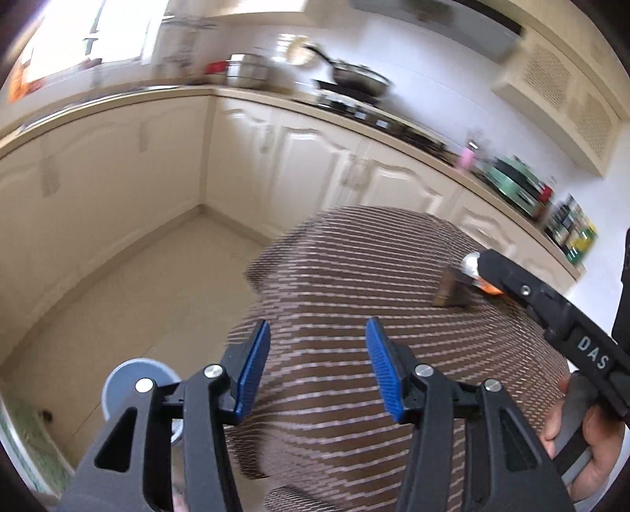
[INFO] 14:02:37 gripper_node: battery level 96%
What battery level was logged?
96%
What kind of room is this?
A kitchen
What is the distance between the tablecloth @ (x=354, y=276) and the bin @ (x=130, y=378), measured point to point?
26.2 inches
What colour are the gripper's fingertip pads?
Blue
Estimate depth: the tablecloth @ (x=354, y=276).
10.5 inches
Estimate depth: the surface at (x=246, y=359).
3.5 inches
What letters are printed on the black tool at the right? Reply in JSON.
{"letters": "DAS"}
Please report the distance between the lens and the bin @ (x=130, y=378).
18.3 inches
